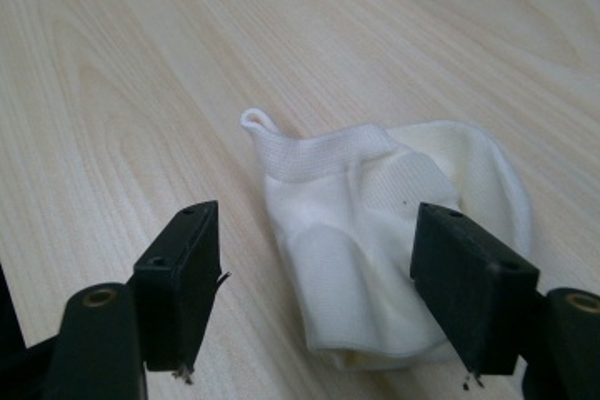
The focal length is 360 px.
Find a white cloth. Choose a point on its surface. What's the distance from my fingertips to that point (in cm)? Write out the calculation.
Where the fingertips would meet: at (309, 221), depth ~ 11.2 cm
White cloth: at (350, 179), depth ~ 12.3 cm
Ahead = object depth - fingertip depth = 12.3 - 11.2 = 1.1 cm
Right of the fingertips ~ 1.5 cm
Down from the fingertips ~ -1.4 cm
Straight-line distance = sqrt(ahead**2 + right**2 + down**2) = sqrt(1.1**2 + 1.5**2 + (-1.4)**2) = 2.3 cm
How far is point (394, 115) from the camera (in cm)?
14.7
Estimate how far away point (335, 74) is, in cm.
15.8
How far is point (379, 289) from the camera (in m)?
0.111
